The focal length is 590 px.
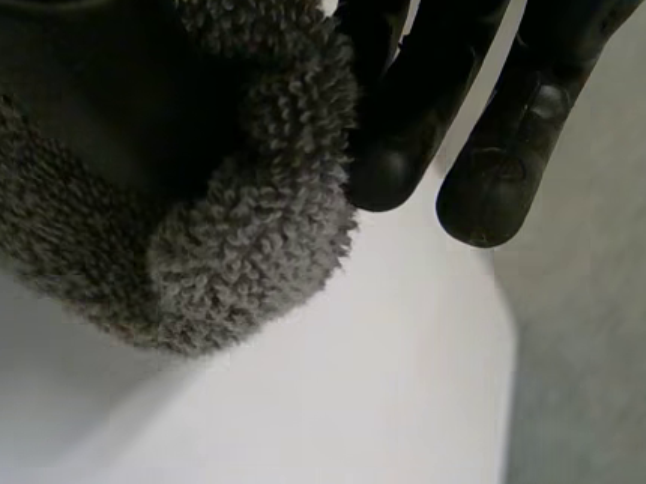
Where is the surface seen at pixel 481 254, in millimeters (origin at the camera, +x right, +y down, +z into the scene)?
(175, 14, 664)

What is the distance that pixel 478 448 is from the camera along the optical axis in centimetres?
46.7

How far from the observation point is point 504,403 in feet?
1.833

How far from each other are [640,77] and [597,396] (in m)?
0.351

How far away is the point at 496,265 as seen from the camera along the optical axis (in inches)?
26.84

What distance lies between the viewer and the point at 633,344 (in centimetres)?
65.6

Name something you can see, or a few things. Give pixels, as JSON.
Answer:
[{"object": "towel", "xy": [47, 146]}]

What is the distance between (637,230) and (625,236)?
1.3 centimetres

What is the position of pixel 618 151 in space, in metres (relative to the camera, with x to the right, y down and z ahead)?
(0.296, -0.091, 0.606)

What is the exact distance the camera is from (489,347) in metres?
0.573

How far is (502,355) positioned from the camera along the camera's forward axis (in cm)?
60.6

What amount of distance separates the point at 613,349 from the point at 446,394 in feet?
1.042

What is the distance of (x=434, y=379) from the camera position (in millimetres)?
433

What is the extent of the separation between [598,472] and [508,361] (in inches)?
8.70

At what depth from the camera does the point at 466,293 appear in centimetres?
57.0
